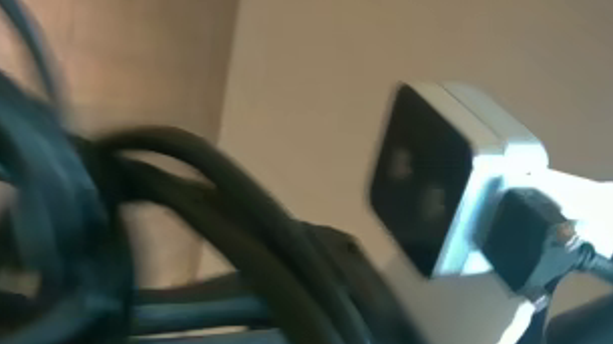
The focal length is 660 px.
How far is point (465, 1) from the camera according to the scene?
3.078ft

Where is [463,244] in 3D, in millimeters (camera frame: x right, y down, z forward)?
(38, 18, 155)

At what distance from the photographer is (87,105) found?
58.8 centimetres

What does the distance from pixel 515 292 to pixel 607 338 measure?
62 mm

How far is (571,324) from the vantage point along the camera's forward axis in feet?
0.676

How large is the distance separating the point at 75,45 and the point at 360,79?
49.3cm

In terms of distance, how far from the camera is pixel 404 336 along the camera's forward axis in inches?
7.00

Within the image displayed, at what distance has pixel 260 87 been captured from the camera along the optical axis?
38.87 inches

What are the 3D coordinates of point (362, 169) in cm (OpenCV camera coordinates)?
(8.6, -0.2, 97.8)

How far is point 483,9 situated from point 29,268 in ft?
2.941

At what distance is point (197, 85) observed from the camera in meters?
0.871

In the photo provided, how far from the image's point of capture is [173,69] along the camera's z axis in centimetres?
77.2

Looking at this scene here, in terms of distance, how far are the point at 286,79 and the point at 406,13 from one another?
0.652ft

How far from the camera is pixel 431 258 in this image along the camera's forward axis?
15.9 cm

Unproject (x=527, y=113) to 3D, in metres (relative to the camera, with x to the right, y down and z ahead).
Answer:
(0.326, -0.086, 0.937)

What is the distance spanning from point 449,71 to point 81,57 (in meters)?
0.550

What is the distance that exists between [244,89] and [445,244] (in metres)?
0.855

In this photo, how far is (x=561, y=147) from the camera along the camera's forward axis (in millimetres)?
933
